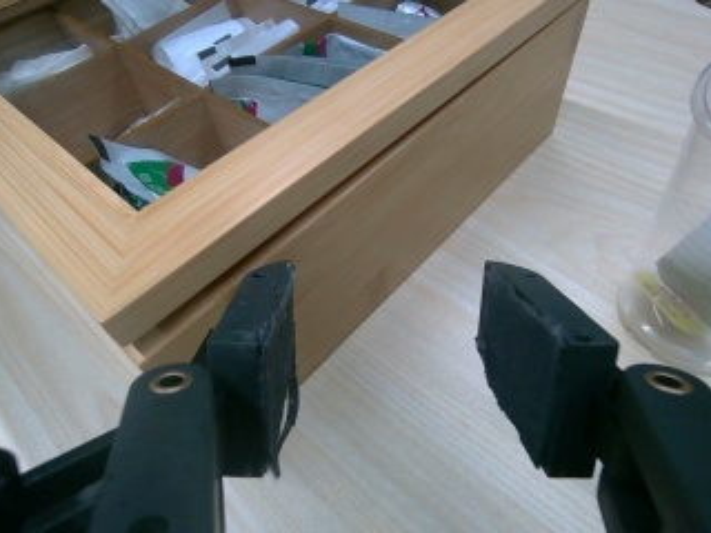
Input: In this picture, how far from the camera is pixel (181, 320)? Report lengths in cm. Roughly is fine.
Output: roughly 12 cm
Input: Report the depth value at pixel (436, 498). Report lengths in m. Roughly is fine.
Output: roughly 0.16 m
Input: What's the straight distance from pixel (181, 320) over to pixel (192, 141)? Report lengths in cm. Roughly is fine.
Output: roughly 9 cm
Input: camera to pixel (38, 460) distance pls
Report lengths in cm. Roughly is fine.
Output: roughly 18 cm
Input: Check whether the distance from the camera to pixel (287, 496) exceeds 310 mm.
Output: no
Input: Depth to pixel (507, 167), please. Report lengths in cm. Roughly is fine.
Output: roughly 24 cm
